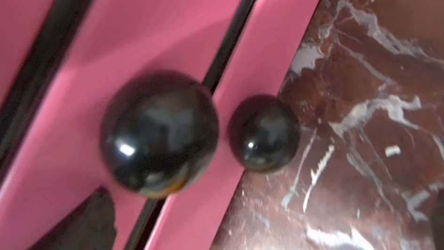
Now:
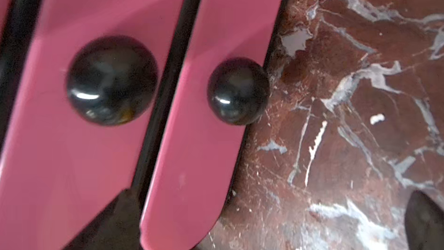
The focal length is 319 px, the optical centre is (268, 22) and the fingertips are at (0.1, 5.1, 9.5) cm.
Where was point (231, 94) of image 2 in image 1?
[260, 138]
